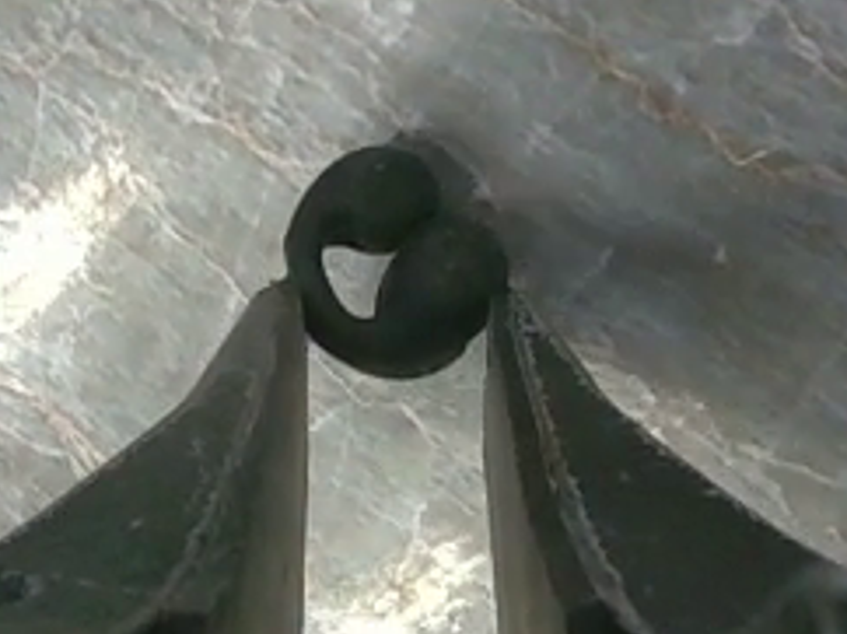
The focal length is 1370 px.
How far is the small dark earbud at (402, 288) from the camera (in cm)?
15.2
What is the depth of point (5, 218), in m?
0.182
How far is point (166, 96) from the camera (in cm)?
16.6
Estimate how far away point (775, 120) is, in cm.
13.7
